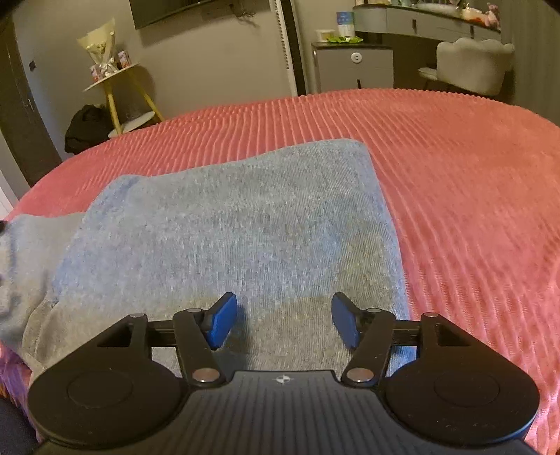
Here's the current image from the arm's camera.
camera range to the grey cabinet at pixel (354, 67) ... 108.9 centimetres
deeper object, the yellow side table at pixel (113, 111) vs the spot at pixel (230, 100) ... The spot at pixel (230, 100)
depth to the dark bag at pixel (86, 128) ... 138.0 centimetres
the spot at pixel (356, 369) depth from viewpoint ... 6.0 centimetres
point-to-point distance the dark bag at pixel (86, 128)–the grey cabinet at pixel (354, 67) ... 184.5 centimetres
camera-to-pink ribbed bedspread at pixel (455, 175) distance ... 24.5 centimetres
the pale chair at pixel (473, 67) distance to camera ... 77.6 centimetres
